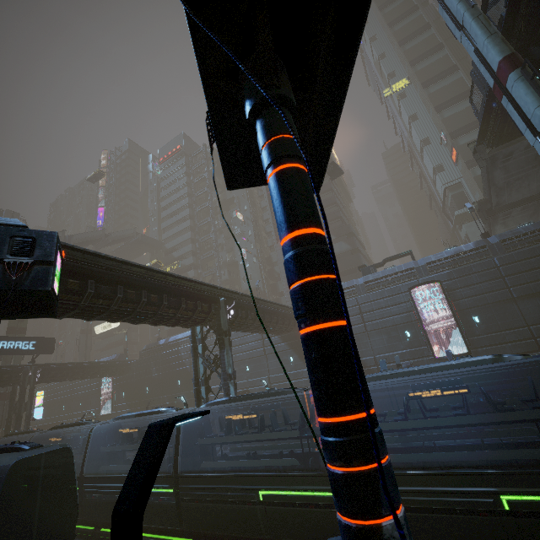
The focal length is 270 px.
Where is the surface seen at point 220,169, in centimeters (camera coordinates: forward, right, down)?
(6306, -1153, -2355)

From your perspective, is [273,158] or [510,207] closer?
[273,158]

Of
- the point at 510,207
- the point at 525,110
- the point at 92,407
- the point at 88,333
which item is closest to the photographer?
the point at 525,110

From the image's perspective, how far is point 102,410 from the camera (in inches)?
1715

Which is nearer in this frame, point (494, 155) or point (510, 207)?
point (494, 155)

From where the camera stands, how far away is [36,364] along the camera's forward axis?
3316cm

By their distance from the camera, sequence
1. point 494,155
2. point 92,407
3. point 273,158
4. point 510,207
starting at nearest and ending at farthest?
point 273,158 → point 494,155 → point 510,207 → point 92,407

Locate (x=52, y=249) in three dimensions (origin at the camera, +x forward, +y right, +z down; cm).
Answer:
(526, -423, -40)

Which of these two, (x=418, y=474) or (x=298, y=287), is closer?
(x=298, y=287)

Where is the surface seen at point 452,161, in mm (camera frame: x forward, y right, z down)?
(44906, 30382, -18033)

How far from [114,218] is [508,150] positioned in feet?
286

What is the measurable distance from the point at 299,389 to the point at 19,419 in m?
36.7

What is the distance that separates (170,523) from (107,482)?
524 cm

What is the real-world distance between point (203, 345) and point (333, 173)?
31662mm

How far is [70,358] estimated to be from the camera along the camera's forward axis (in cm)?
7875

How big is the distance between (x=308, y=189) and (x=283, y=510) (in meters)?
13.4

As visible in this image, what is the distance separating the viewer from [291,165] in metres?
1.64

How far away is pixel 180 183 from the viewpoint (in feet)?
211

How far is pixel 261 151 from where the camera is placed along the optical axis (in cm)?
181

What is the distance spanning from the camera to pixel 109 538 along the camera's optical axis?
15562mm

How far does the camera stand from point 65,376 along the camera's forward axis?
35594mm

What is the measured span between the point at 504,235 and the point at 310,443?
24.5 meters

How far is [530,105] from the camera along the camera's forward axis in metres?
13.4
